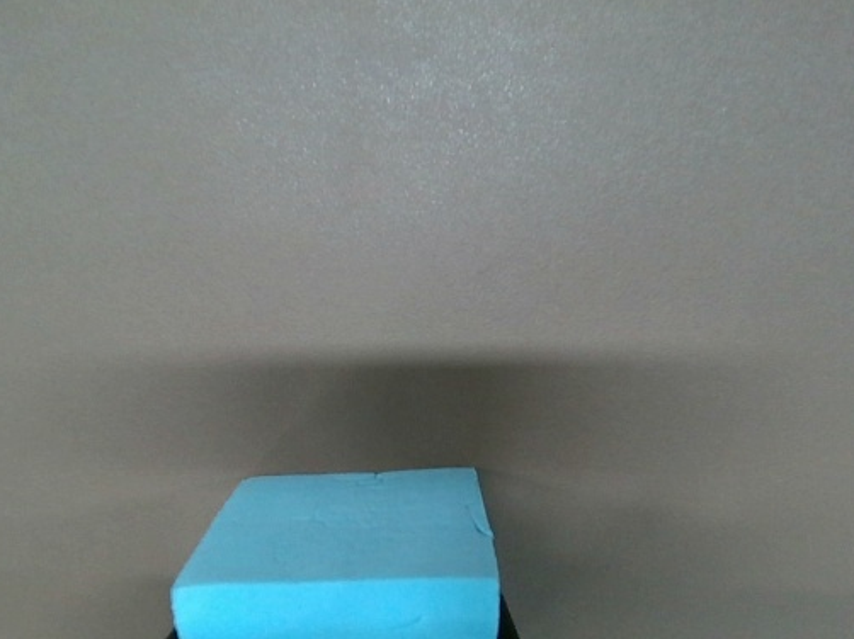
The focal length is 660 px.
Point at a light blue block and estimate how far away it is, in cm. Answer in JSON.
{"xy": [337, 595], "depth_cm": 12.3}
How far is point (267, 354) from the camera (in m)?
0.17
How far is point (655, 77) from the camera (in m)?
0.15
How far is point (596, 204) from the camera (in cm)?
15.9
